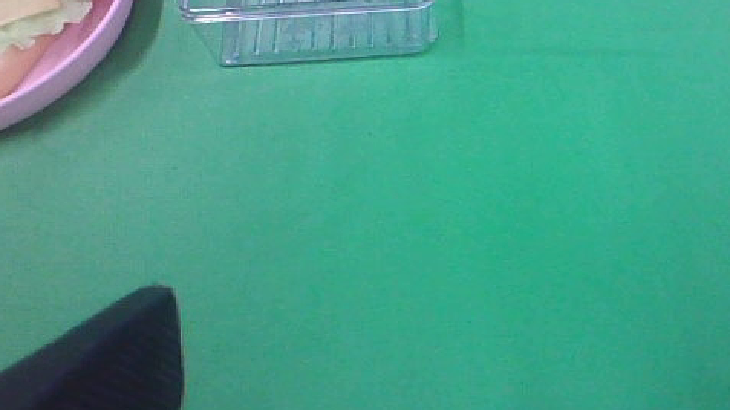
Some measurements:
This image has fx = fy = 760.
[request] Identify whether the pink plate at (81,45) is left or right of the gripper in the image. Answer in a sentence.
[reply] To reach the pink plate at (81,45), the hand has to go left.
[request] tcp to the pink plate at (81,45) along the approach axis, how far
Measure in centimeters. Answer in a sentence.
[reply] The axial distance from the jaws to the pink plate at (81,45) is 29.4 centimetres.
